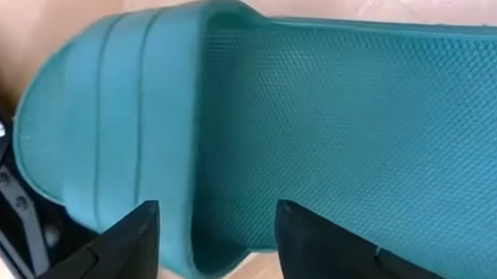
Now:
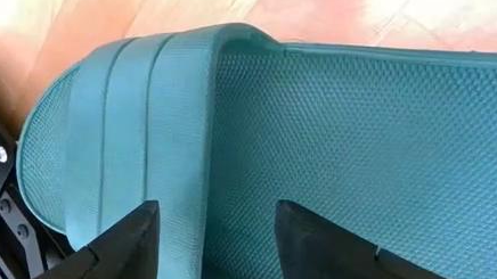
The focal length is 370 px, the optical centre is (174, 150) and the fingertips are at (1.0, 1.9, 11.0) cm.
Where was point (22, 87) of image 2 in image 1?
[18, 60]
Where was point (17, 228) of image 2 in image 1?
[16, 200]
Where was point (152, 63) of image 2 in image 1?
[143, 39]
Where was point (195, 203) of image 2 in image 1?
[186, 176]
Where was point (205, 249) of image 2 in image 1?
[195, 214]
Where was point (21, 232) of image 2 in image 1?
[19, 204]
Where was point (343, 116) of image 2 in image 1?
[326, 87]
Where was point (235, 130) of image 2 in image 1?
[224, 103]
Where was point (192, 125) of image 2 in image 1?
[182, 102]
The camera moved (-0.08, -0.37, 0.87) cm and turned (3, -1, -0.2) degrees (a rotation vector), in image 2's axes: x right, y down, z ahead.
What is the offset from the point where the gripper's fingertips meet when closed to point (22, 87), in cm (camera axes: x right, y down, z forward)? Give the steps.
Match in image 1: (18, 60)
Lens distortion: small
Corrected for the turn = (18, 60) rotated by (-3, 1, 0.2) degrees = (28, 80)
Disparity in y = 80 − 87 = -7 px, too small to triangulate
Depth ≈ 24.3 cm
Right of the camera = (x − centre x) × depth ÷ focal length = (22 − 174) × 24.3 ÷ 370 = -10.0 cm
Down from the camera = (y − centre y) × depth ÷ focal length = (87 − 150) × 24.3 ÷ 370 = -4.1 cm
From the fingertips = (right, down, depth) − fingertips = (-10.0, -4.1, 24.3) − (1.0, 1.9, 11.0) = (-11.0, -6.0, 13.3) cm
Between the fingers? no
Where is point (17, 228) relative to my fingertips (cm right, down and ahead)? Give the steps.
Match in image 1: (16, 200)
Lens distortion: small
Corrected for the turn = (16, 200) rotated by (-3, 1, 0.2) degrees = (22, 219)
Disparity in y = 219 − 228 = -9 px, too small to triangulate
Depth ≈ 22.7 cm
Right of the camera = (x − centre x) × depth ÷ focal length = (17 − 174) × 22.7 ÷ 370 = -9.6 cm
Down from the camera = (y − centre y) × depth ÷ focal length = (228 − 150) × 22.7 ÷ 370 = 4.8 cm
From the fingertips = (right, down, depth) − fingertips = (-9.6, 4.8, 22.7) − (1.0, 1.9, 11.0) = (-10.6, 2.9, 11.7) cm
Between the fingers? no
